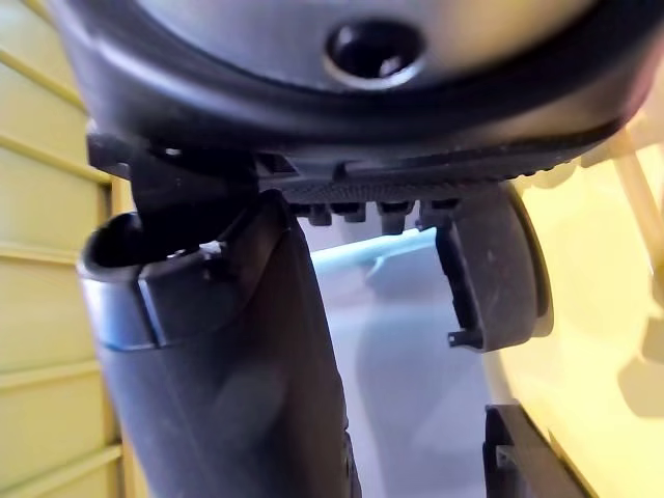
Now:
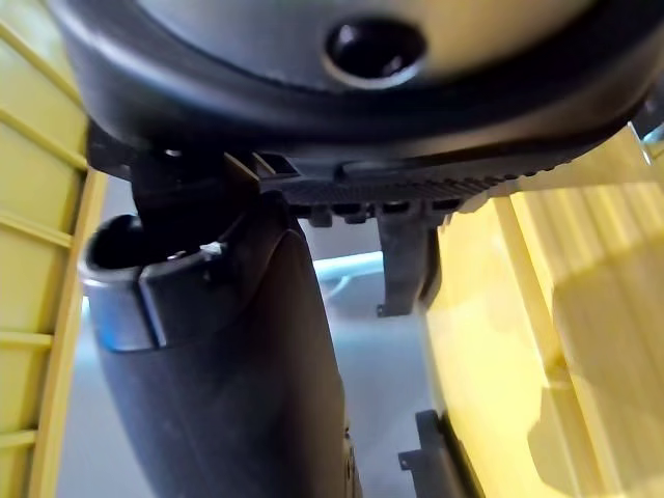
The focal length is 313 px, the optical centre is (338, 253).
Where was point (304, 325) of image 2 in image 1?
on the gripper
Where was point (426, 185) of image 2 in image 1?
on the gripper
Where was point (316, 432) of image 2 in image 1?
on the gripper
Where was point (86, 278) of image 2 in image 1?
on the gripper
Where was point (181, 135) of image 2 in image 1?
on the gripper
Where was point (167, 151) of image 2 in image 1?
on the gripper
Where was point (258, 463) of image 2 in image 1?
on the gripper
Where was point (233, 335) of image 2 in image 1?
on the gripper
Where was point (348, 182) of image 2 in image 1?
on the gripper
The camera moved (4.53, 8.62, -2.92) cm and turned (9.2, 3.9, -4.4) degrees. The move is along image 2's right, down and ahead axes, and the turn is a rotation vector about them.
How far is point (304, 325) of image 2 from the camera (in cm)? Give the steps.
In image 1: it moves with the camera, so can't triangulate
Estimated depth ≈ 7.3 cm
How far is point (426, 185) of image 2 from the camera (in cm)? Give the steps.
In image 1: it moves with the camera, so can't triangulate
Estimated depth ≈ 6.7 cm
